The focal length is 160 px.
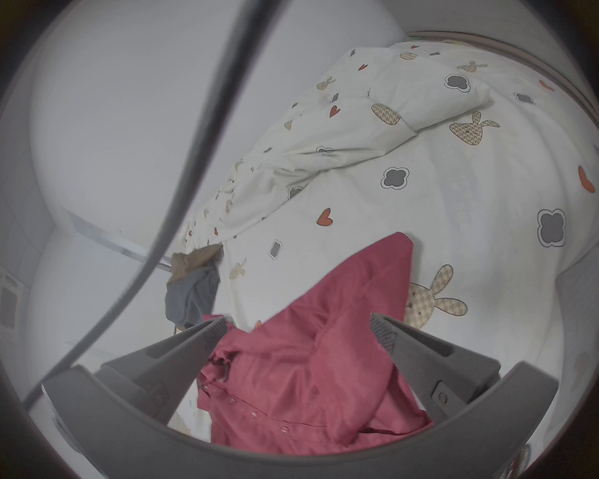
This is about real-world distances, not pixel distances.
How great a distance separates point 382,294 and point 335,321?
2.49 inches

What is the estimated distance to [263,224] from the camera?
47.0cm

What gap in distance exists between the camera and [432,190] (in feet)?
0.561

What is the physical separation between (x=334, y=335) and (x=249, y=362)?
20.8cm

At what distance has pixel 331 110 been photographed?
13.63 inches

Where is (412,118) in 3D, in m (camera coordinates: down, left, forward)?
(-0.189, -0.176, 0.180)

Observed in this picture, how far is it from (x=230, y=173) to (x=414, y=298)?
1013 millimetres

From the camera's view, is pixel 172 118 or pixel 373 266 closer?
pixel 373 266

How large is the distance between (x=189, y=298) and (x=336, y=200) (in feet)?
1.856

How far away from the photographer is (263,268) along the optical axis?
0.379 meters

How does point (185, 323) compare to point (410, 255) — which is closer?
point (410, 255)

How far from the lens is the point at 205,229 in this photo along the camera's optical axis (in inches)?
34.10

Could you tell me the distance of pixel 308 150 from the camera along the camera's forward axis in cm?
32.0

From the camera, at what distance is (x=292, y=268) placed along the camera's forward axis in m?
0.308

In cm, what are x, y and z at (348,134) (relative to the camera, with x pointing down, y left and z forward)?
(-19.0, -8.9, 25.5)

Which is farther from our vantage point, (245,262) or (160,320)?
(160,320)

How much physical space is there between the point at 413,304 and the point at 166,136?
124.6 centimetres

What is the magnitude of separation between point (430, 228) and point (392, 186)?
0.091 metres

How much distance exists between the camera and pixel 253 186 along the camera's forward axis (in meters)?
0.453

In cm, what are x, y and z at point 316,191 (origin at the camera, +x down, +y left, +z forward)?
(-10.5, -3.8, 34.8)

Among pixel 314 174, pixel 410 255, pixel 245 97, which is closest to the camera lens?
pixel 410 255

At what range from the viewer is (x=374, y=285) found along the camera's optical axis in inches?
6.53

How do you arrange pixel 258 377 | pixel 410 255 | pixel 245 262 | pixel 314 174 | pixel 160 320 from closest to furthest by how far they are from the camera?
pixel 410 255 < pixel 258 377 < pixel 314 174 < pixel 245 262 < pixel 160 320
